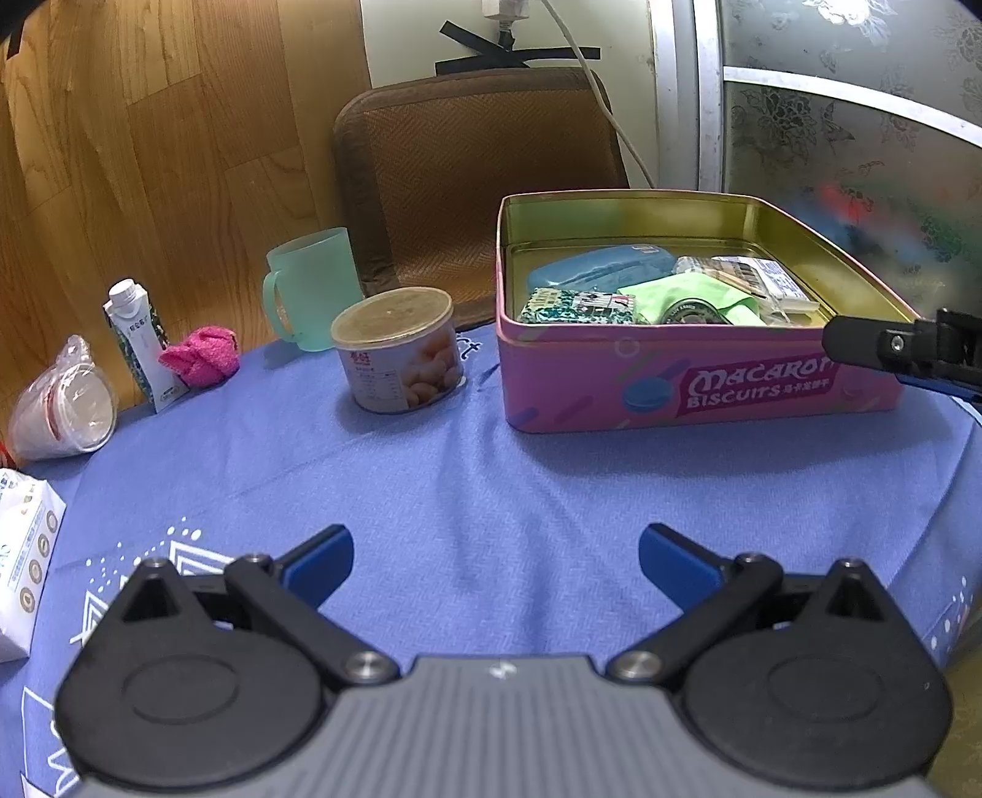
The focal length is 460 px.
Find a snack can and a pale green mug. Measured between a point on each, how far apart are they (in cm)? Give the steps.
Snack can: at (397, 339), depth ≈ 26.9 cm
Pale green mug: at (312, 278), depth ≈ 36.5 cm
Offset across the image ≈ 13.0 cm
Depth offset = 36.5 - 26.9 = 9.6 cm
Total distance = √(offset across the image² + depth offset²) = √(13.0² + 9.6²) = 16.2 cm
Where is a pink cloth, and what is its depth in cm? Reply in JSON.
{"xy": [206, 358], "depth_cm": 36.2}
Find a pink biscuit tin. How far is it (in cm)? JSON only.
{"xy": [568, 378], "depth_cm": 24.1}
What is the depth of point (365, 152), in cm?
40.8
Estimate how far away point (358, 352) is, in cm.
27.5
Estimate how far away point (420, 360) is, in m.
0.284
